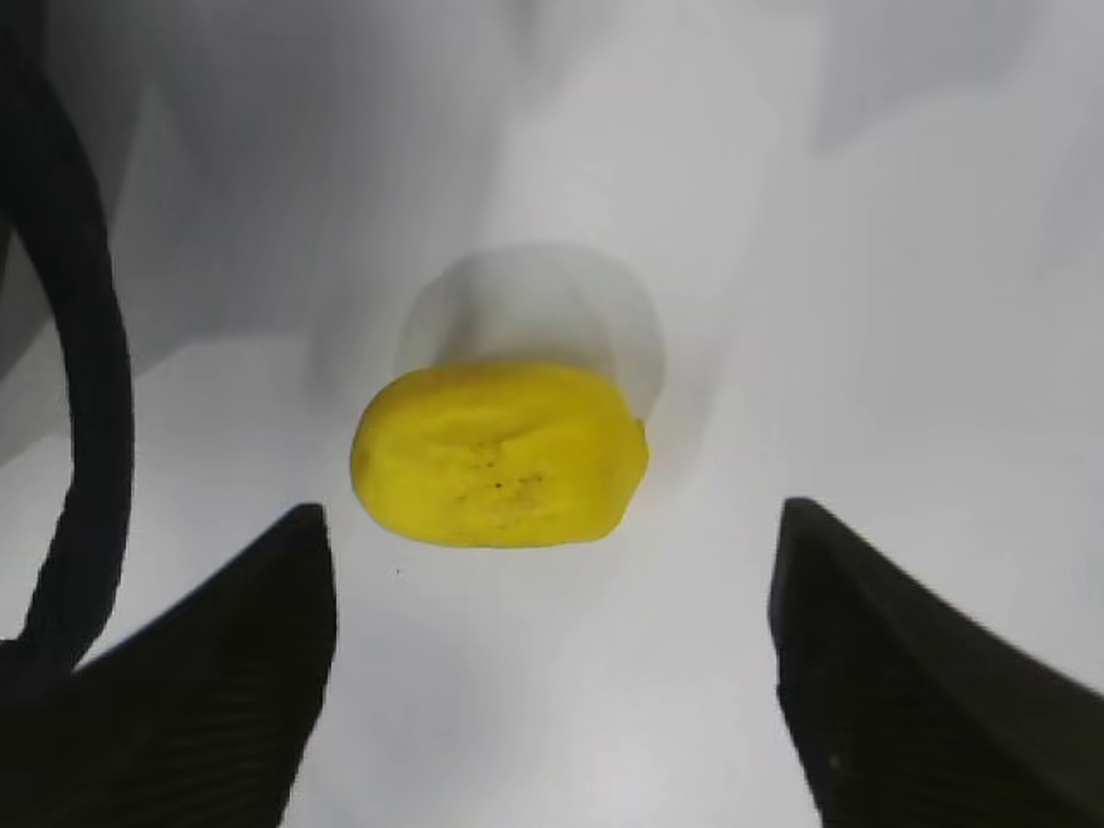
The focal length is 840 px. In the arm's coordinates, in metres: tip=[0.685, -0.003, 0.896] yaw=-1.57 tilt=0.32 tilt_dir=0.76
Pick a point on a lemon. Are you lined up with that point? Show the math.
Lemon: pixel (501, 452)
Going straight down, the gripper lands at: (612, 436)
Error right in the image ≈ -0.023 m
Error up in the image ≈ -0.002 m
Image right, in the arm's axes = (cos(yaw), sin(yaw)) = (cos(-1.57), sin(-1.57)) = (0.001, -1.000)
Image up, in the arm's axes = (-sin(yaw), cos(yaw)) = (1.000, 0.001)
Move = error right × image right + error up × image up = -0.023 × (0.001, -1.000) + (-0.002) × (1.000, 0.001) = (-0.002, 0.023) m
New position = tip + move = (0.685, -0.003) + (-0.002, 0.023) = (0.683, 0.020) m
Length of the move = √((-0.002)² + 0.023²) = 0.023 m
Lined up (within 0.02 m)? 0.023 ≥ 0.02, so no
